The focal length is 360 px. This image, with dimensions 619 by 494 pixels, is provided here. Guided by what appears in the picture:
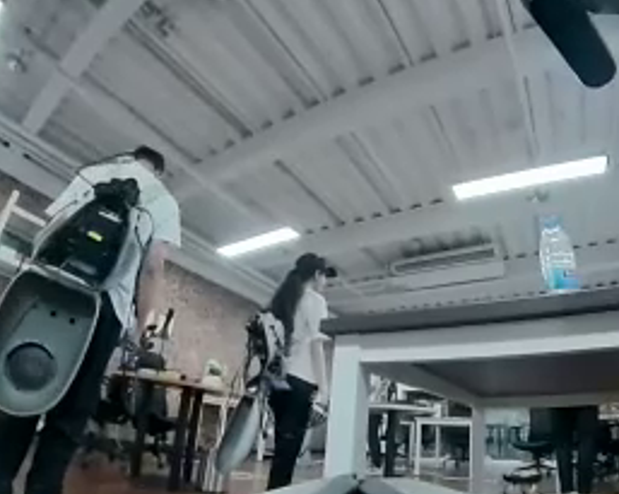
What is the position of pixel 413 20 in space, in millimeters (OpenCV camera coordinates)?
(643, -1529, 2197)

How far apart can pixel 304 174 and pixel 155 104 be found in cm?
159.3

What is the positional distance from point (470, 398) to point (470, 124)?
2.48m

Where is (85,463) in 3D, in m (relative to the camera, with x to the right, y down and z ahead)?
(-1.805, 1.618, 2.363)

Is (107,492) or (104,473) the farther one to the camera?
(104,473)

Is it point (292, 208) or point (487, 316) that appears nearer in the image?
point (487, 316)

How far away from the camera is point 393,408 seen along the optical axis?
2.37 metres

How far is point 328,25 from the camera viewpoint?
7.703 ft

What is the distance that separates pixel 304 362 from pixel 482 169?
2.70 meters

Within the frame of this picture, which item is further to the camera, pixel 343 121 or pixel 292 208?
pixel 292 208

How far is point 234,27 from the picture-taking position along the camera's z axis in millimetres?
2445

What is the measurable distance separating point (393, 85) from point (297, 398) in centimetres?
220.0

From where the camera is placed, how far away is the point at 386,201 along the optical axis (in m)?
4.07

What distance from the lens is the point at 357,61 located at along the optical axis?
2.57m

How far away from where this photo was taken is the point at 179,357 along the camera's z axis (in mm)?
4465

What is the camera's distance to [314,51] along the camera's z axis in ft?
8.36

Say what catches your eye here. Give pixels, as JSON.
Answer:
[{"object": "bulky grey-and-black backpack rig", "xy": [56, 331]}, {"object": "clear water bottle", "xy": [557, 259]}]

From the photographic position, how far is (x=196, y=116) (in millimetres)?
3269
